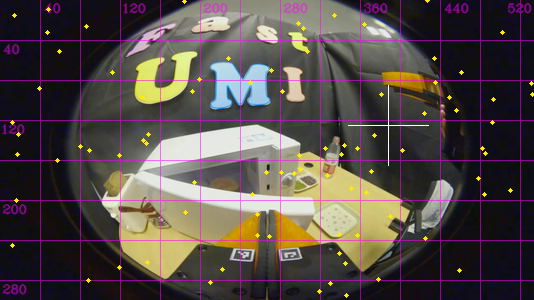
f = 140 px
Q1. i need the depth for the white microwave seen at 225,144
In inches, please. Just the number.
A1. 13.9

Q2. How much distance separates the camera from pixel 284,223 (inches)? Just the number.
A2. 4.2

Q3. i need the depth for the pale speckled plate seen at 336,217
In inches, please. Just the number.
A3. 15.1

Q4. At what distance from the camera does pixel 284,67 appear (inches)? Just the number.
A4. 27.7

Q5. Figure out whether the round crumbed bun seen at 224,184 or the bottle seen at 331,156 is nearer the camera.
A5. round crumbed bun

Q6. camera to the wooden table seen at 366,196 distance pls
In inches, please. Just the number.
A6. 17.8

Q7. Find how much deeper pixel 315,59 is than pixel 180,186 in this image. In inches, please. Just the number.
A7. 23.1

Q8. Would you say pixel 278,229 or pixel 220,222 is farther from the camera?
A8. pixel 220,222

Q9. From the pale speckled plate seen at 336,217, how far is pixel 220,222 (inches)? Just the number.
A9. 16.2

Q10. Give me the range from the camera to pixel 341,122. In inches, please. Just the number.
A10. 34.1

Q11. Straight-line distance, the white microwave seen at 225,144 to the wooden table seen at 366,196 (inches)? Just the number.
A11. 25.0

